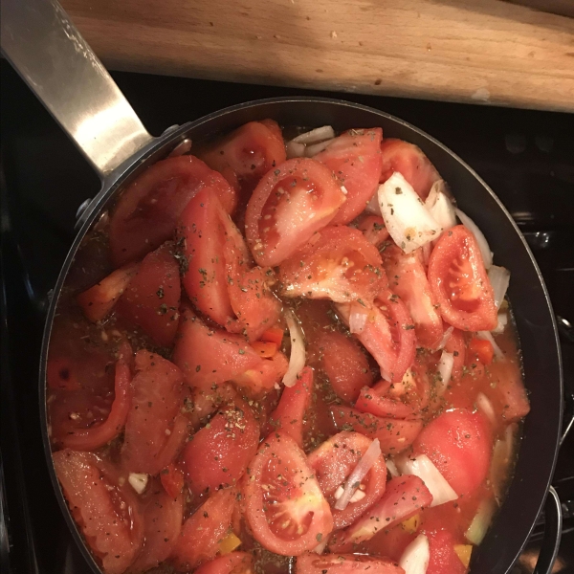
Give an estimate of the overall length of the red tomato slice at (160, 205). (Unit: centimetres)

6.0

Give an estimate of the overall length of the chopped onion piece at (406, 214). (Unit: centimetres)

3.9

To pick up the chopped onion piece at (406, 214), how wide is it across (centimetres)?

2.3

